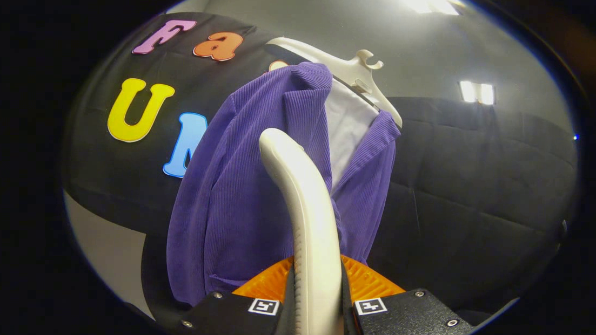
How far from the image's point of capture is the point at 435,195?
0.562 m

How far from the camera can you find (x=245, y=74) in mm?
691

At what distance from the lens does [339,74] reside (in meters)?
0.278

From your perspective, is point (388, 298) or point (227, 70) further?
point (227, 70)

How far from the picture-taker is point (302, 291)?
8.0 cm

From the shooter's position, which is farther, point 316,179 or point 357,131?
point 357,131

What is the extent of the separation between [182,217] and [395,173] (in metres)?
0.842

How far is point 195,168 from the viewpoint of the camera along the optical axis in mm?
182

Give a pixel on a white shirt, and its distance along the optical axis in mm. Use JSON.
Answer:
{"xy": [347, 124], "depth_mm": 285}

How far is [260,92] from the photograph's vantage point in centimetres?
19.0

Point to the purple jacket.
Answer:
(248, 196)

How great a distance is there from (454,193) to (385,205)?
338mm

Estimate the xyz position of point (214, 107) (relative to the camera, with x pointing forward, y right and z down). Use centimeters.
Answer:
(64.9, -35.7, -29.2)

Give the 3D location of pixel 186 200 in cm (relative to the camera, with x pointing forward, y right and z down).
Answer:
(17.7, -13.4, 4.2)

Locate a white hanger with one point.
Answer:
[353, 72]

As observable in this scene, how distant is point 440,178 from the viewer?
0.568 metres

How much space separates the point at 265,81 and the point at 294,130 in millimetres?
85

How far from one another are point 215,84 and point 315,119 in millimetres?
665

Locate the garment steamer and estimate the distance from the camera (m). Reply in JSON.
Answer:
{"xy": [308, 233], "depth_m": 0.105}

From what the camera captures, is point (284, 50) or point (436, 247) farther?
point (436, 247)

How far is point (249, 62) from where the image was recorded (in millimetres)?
686
